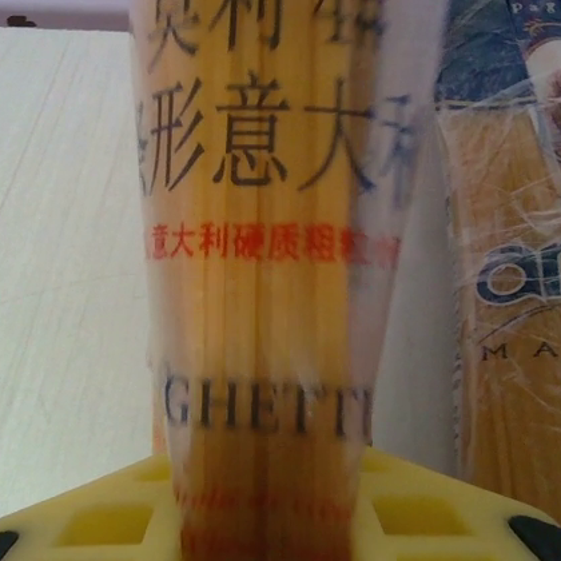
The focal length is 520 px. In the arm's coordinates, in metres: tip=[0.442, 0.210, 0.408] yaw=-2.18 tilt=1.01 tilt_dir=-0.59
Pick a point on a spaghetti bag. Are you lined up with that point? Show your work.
Spaghetti bag: at (267, 209)
Where the gripper would land if lowered vertically: (260, 466)
Offset right in the picture ≈ 0.004 m
Offset up in the picture ≈ 0.016 m
Picture right, in the arm's axes = (cos(yaw), sin(yaw)) = (cos(-2.18), sin(-2.18)) = (-0.572, -0.820)
Picture up, in the arm's axes = (-sin(yaw), cos(yaw)) = (0.820, -0.572)
Move = offset right × picture right + offset up × picture up = 0.004 × (-0.572, -0.820) + 0.016 × (0.820, -0.572) = (0.011, -0.012) m
Goal = tip + move = (0.442, 0.210) + (0.011, -0.012) = (0.453, 0.198) m
Distance to move = √(0.011² + (-0.012)²) = 0.016 m
Lined up (within 0.02 m)? 0.016 < 0.02, so yes
